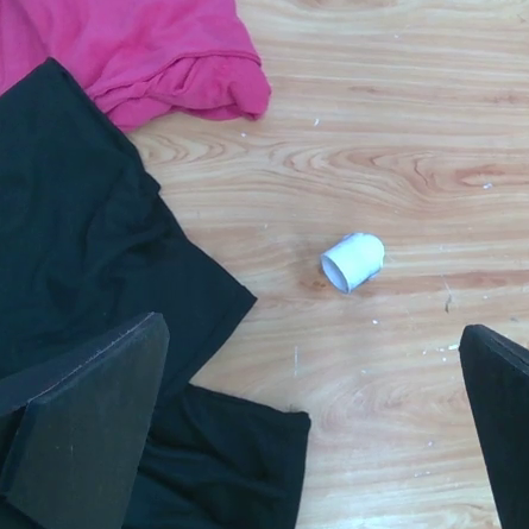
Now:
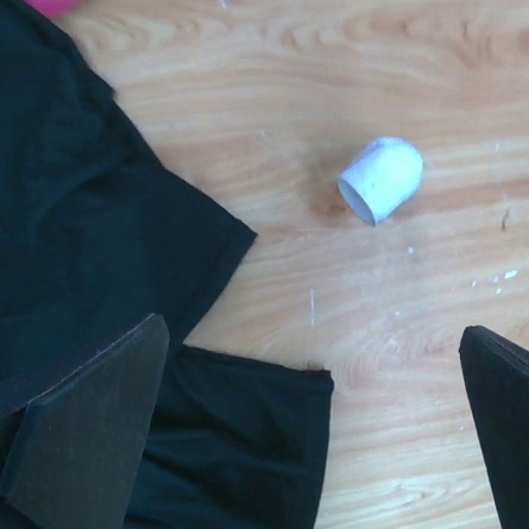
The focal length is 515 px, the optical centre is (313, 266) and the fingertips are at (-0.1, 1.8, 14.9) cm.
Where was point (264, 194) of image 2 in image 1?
[263, 270]
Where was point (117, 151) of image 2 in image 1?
[158, 226]
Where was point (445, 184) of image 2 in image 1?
[401, 273]
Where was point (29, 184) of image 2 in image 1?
[90, 244]
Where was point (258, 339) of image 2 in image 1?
[251, 383]
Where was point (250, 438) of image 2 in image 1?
[239, 466]
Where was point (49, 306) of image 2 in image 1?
[90, 338]
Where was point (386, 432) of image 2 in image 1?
[353, 473]
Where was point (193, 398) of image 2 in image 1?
[195, 426]
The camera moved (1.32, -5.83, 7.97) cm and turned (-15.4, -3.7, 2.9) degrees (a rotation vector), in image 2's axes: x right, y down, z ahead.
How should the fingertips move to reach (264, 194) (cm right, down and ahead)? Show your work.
In image 1: (263, 270)
Lens distortion: small
Corrected for the turn = (263, 270) rotated by (15.4, 3.7, -2.9) degrees = (292, 131)
Disparity in y = 131 - 194 = -63 px
Pixels from centre = 131 - 266 = -135 px
Depth = (focal length * move down - pixels from centre * move ahead) / disparity = (515 * (-5.83) - (-135) * 7.97) / (-63) = (-3002.45 - (-1075.95)) / (-63) = -1926.5 / (-63) = 30.6 cm
Right of the camera = (x - centre x) * depth / focal length = (264 - 313) * 30.6 / 515 = -2.9 cm
Down from the camera = (y - centre y) * depth / focal length = (194 - 266) * 30.6 / 515 = -4.3 cm
Offset = (right, down, depth) - fingertips = (-2.9, -4.3, 30.6) - (-0.1, 1.8, 14.9) = (-2.8, -6.1, 15.7) cm
Between the fingers? no
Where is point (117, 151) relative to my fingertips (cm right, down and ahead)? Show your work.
In image 1: (158, 226)
Lens distortion: small
Corrected for the turn = (158, 226) rotated by (15.4, 3.7, -2.9) degrees = (181, 90)
Disparity in x = 181 - 117 = 64 px
Pixels from centre = 181 - 313 = -132 px
Depth = (focal length * move right - pixels from centre * move ahead) / disparity = (515 * 1.32 - (-132) * 7.97) / 64 = (679.8 - (-1052.04)) / 64 = 1731.84 / 64 = 27.1 cm
Right of the camera = (x - centre x) * depth / focal length = (117 - 313) * 27.1 / 515 = -10.3 cm
Down from the camera = (y - centre y) * depth / focal length = (151 - 266) * 27.1 / 515 = -6.1 cm
Offset = (right, down, depth) - fingertips = (-10.3, -6.1, 27.1) - (-0.1, 1.8, 14.9) = (-10.2, -7.9, 12.2) cm
Between the fingers? no
